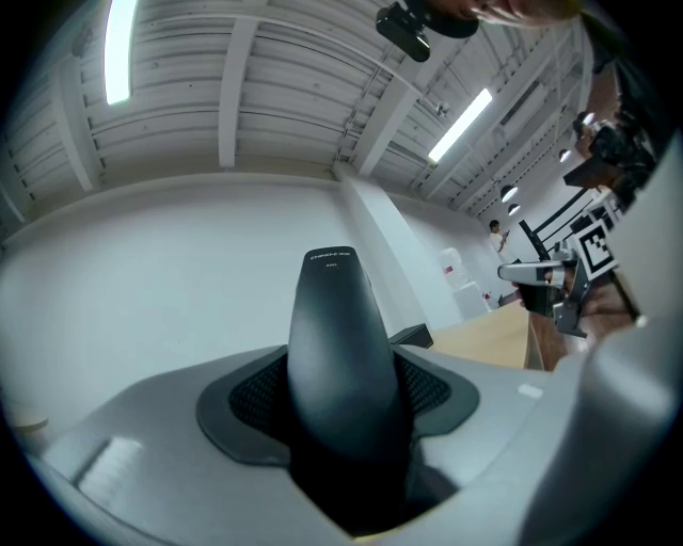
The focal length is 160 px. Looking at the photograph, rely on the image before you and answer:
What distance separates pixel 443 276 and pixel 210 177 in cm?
262.0

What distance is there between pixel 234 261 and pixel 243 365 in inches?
46.68

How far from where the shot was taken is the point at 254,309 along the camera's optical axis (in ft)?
3.125

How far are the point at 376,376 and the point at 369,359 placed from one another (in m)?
0.011

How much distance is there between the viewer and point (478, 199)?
3.875m

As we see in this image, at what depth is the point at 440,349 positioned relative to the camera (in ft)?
1.598

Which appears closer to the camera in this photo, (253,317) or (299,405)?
(299,405)

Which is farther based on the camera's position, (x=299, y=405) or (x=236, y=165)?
(x=236, y=165)

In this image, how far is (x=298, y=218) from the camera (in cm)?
142.3

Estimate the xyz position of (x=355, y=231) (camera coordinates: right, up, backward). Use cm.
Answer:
(14.6, 41.7, -166.7)

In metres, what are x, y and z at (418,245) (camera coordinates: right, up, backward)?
(0.794, 0.265, -1.564)

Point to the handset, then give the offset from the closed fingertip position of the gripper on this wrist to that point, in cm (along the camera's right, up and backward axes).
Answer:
[339,353], offset (-0.9, 0.4, 2.0)

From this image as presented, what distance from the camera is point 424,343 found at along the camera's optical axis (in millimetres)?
546

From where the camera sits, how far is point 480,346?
1.107 ft

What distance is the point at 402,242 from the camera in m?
1.484

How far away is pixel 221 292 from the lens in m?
0.898

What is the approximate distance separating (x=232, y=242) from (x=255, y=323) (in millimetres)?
628

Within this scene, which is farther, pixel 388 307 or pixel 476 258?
pixel 476 258
